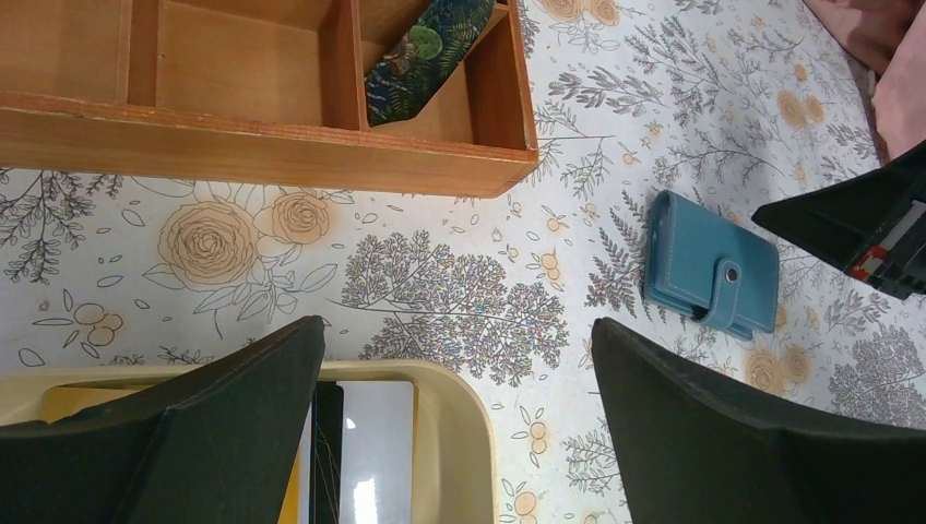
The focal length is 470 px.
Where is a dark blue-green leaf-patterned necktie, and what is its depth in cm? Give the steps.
Pixel: (406, 76)
Opposite edges: (403, 37), (448, 76)
Apparent span = √((448 − 403)² + (76 − 37)²) = 60 px
Real span ≈ 2.9 cm
Depth = focal length × real span / apparent span = 470 × 2.9 / 60 = 22.7 cm
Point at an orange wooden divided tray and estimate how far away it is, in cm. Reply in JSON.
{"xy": [203, 90], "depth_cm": 21.6}
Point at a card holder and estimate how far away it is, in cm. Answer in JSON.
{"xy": [712, 261], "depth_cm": 30.9}
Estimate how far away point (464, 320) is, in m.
0.25
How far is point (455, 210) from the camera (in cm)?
26.1
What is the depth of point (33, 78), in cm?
18.9
